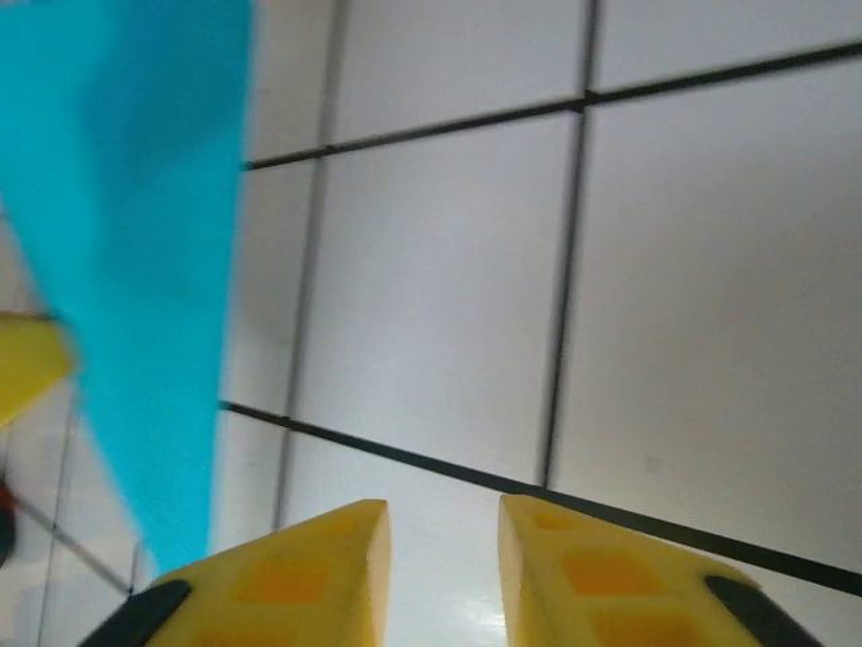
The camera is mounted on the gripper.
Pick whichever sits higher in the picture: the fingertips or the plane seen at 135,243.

The plane seen at 135,243 is higher in the picture.

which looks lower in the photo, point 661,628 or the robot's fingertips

In the photo, point 661,628 appears lower than the robot's fingertips.

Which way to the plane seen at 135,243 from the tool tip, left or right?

I'd say left.

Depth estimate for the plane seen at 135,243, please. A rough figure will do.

Around 5in.

